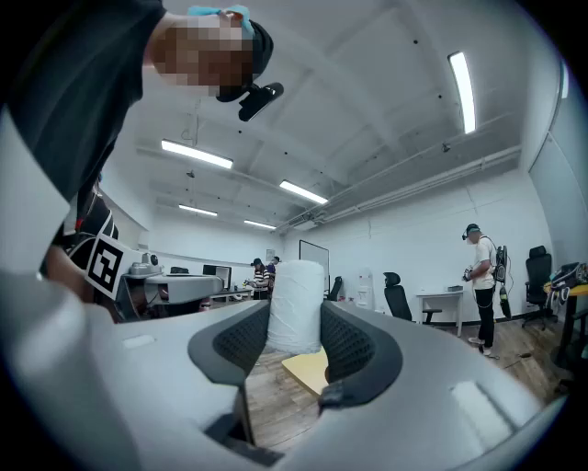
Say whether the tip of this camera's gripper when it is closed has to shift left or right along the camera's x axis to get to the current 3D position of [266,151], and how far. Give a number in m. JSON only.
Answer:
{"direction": "left", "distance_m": 0.582}

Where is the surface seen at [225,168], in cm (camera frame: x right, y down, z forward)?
(-152.7, -140.8, 265.8)

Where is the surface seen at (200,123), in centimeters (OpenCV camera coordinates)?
(-168.3, -194.6, 176.9)

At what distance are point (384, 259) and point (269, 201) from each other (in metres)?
3.464

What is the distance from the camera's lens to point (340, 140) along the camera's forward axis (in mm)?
2280

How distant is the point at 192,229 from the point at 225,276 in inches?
117.33

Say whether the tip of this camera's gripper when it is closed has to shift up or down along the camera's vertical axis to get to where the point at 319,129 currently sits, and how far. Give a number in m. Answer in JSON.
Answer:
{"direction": "up", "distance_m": 1.910}

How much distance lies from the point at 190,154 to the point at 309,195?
2.145m

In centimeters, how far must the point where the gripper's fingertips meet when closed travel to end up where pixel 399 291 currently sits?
180.9

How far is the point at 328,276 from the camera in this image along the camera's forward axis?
8.750ft

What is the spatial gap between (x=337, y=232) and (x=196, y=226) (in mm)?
4703

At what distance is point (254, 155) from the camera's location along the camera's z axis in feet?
8.695

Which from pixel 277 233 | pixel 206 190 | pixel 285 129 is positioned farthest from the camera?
pixel 277 233

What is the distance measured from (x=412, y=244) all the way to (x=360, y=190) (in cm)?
181.2

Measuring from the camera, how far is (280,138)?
7.230ft

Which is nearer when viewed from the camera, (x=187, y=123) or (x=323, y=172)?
(x=187, y=123)

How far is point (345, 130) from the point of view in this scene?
2.052 meters

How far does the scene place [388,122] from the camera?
67.35 inches

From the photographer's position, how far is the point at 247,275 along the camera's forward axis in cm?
498.3

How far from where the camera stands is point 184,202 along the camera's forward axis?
3679mm

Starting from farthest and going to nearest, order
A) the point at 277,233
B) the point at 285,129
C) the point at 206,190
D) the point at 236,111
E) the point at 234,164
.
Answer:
1. the point at 277,233
2. the point at 206,190
3. the point at 234,164
4. the point at 285,129
5. the point at 236,111

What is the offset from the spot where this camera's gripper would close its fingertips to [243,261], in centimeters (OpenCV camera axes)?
(-195.9, 102.4, 489.4)

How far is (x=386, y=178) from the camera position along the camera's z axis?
276.7 centimetres

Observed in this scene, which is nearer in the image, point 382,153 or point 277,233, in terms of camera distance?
point 382,153

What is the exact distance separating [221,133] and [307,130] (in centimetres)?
160.1

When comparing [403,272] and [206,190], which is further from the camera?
[206,190]

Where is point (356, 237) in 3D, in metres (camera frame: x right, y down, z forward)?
(1.559, 0.114, 3.389)
